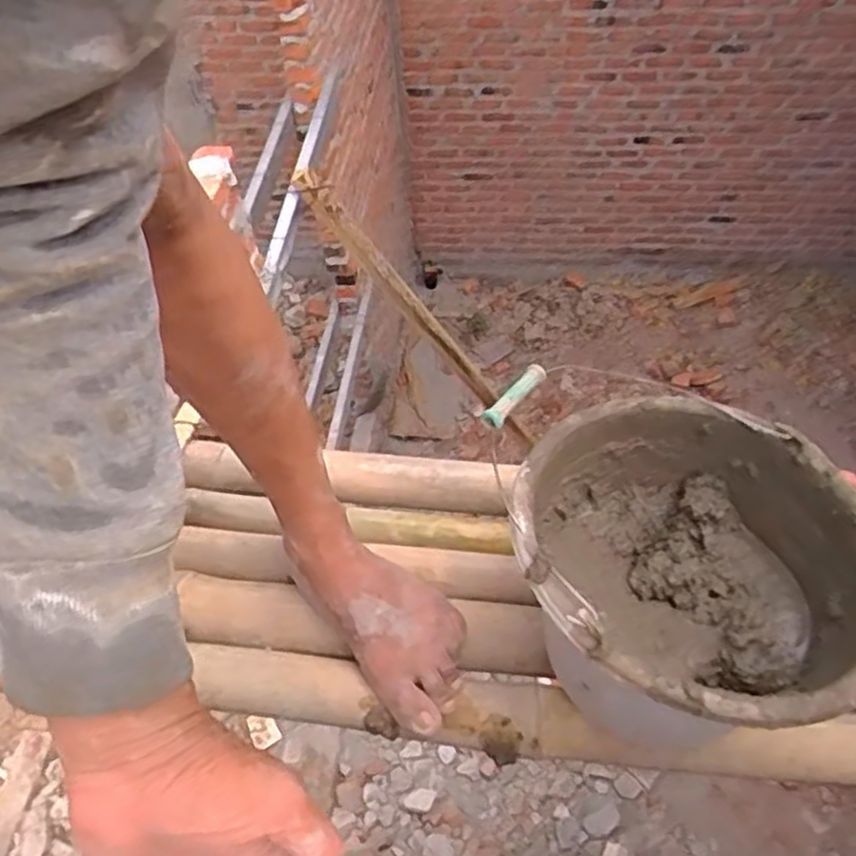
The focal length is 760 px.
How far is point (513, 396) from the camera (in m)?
0.62
